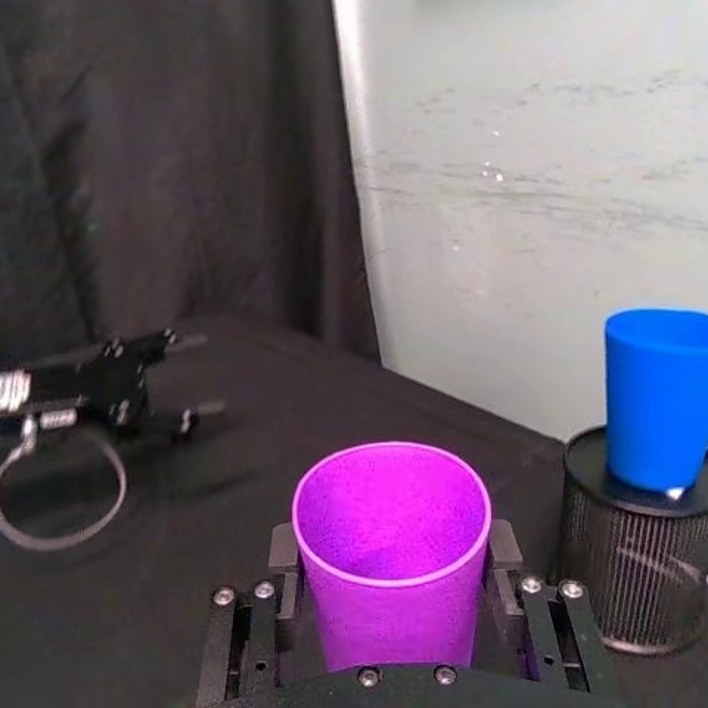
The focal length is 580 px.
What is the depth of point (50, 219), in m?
0.767
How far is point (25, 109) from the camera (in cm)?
71.7
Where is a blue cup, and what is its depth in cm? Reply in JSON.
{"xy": [670, 357], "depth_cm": 25.8}
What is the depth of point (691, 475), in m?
0.290
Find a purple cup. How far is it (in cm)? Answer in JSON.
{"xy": [391, 516], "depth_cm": 17.3}
